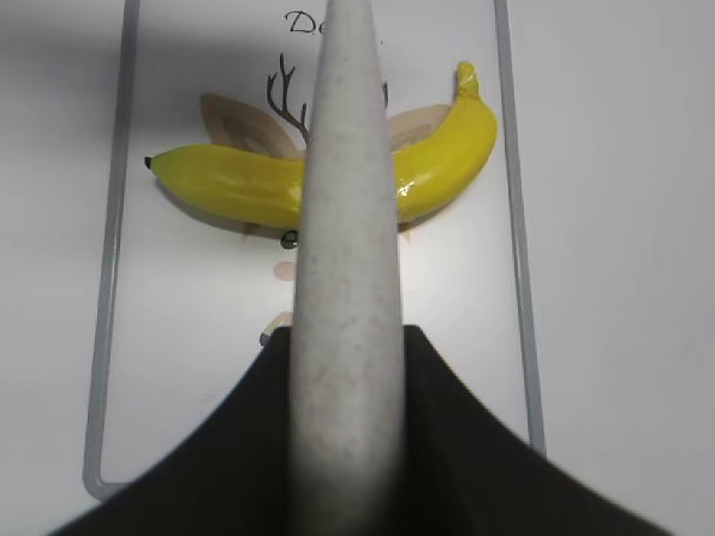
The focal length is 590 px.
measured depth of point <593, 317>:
12.7 inches.
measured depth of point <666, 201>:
13.3 inches.
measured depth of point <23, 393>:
11.4 inches.
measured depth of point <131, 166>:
12.3 inches.
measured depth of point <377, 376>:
3.7 inches.
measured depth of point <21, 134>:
12.3 inches.
